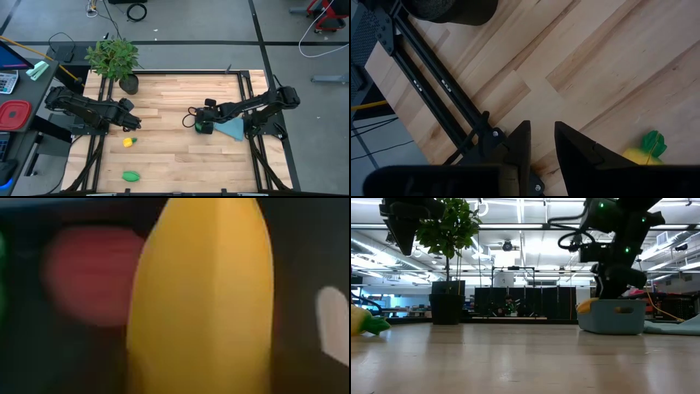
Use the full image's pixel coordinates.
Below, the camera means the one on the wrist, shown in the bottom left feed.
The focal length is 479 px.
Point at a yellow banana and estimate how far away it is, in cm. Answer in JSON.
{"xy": [199, 349], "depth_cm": 8.9}
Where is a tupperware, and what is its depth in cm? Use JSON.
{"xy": [331, 229], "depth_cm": 12.7}
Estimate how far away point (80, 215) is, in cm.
13.4
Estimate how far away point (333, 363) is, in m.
0.09
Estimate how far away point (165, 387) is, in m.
0.09
